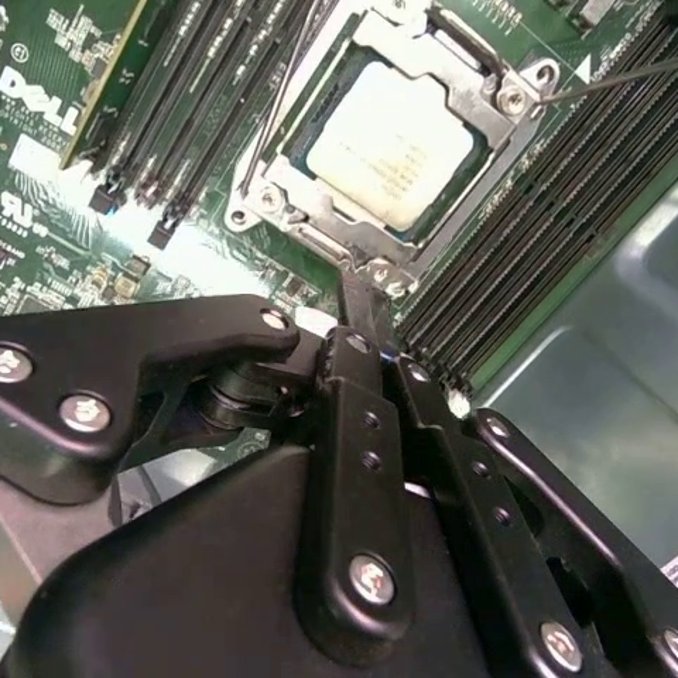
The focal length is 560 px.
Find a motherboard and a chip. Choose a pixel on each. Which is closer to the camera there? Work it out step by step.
Motherboard: at (71, 154), depth ≈ 15.5 cm
Chip: at (391, 144), depth ≈ 18.0 cm
Comparison: 15.5 < 18.0
Closer: motherboard
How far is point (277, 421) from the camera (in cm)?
11.4
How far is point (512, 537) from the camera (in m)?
0.081
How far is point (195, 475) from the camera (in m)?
0.263
